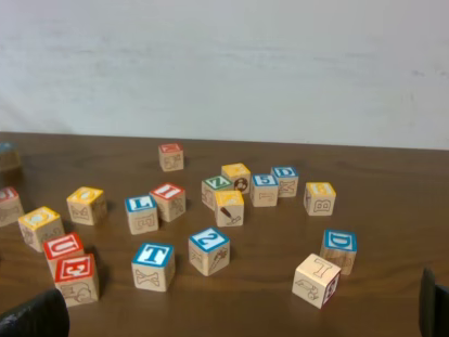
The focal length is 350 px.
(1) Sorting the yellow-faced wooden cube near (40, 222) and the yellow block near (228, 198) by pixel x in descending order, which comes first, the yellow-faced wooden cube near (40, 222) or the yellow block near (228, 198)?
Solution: the yellow block
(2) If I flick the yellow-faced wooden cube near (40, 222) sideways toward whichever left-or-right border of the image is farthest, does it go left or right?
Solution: right
